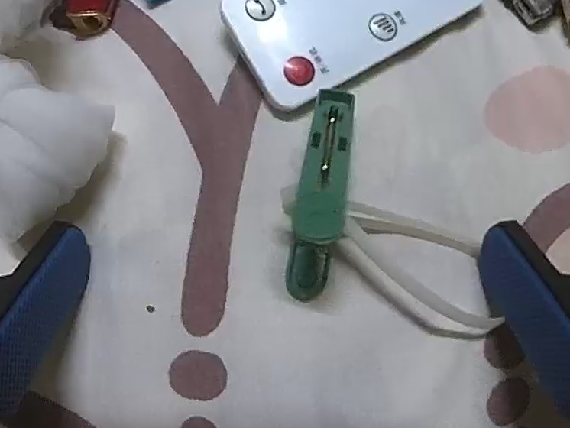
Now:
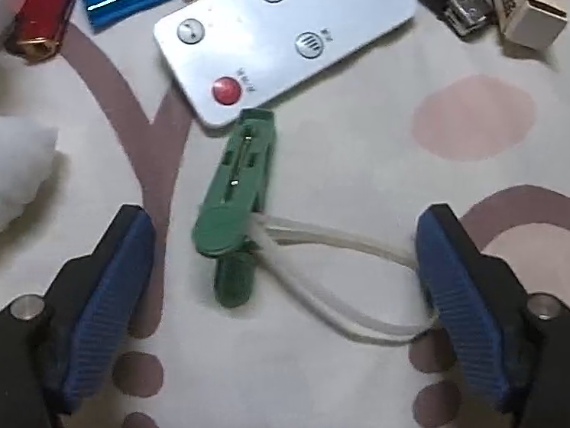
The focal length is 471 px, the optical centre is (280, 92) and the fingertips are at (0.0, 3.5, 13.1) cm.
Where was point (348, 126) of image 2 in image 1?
[421, 112]
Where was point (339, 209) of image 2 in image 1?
[414, 199]
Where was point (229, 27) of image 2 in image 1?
[300, 4]
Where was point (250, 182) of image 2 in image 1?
[341, 166]
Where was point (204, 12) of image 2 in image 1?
out of view
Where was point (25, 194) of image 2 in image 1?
[78, 178]
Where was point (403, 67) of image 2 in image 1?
[473, 54]
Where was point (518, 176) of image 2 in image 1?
out of view
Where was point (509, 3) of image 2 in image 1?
out of view
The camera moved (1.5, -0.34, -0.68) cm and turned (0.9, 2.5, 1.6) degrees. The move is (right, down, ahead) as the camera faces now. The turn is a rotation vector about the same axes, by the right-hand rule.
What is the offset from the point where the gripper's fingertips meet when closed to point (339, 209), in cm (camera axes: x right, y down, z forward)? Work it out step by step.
Same point in image 1: (414, 199)
Lens distortion: too large to triangulate
Depth: about 12.4 cm
Right of the camera = (x - centre x) * depth / focal length = (339 - 280) * 12.4 / 471 = 1.6 cm
Down from the camera = (y - centre y) * depth / focal length = (209 - 92) * 12.4 / 471 = 3.1 cm
From the fingertips = (right, down, depth) - fingertips = (1.6, 3.1, 12.4) - (0.0, 3.5, 13.1) = (1.6, -0.4, -0.7) cm
Between the fingers? yes
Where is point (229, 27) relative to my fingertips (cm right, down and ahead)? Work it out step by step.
Same point in image 1: (300, 4)
Lens distortion: small
Without the rotation = (300, 4) rotated by (-0.9, -2.5, -1.6) degrees = (277, 11)
Disparity in x = 277 - 229 = 48 px
Pixels from centre = 277 - 280 = -3 px
Depth = (focal length * move right - pixels from centre * move ahead) / disparity = (471 * 1.5 - (-3) * (-0.68)) / 48 = (706.5 - 2.04) / 48 = 704.46 / 48 = 14.7 cm
Right of the camera = (x - centre x) * depth / focal length = (229 - 280) * 14.7 / 471 = -1.6 cm
Down from the camera = (y - centre y) * depth / focal length = (27 - 92) * 14.7 / 471 = -2.0 cm
From the fingertips = (right, down, depth) - fingertips = (-1.6, -2.0, 14.7) - (0.0, 3.5, 13.1) = (-1.6, -5.5, 1.6) cm
Between the fingers? no
